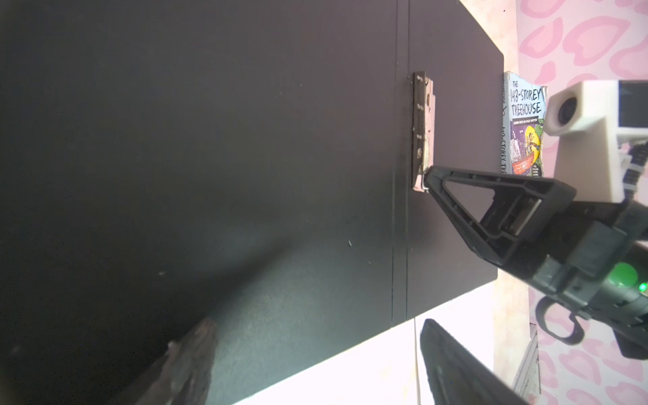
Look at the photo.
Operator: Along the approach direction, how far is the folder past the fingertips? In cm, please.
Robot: 4.8 centimetres.
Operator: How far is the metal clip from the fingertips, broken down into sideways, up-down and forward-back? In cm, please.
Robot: 9.6 centimetres to the right, 4.9 centimetres up, 14.0 centimetres forward.
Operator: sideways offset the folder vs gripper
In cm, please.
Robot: 3.2 centimetres to the left.
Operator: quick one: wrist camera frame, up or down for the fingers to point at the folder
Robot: Up.
